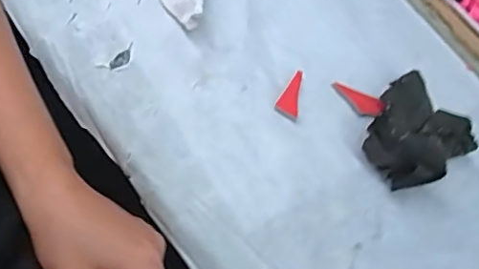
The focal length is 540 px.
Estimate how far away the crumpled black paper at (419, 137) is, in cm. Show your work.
Edges: (379, 96), (445, 175)
Real span: about 6.6 cm
Span in the image = sqrt((445 - 379)^2 + (175 - 96)^2) = 103 px
Distance from the camera = focal length * real span / span in the image = 540 * 6.6 / 103 = 34.6 cm
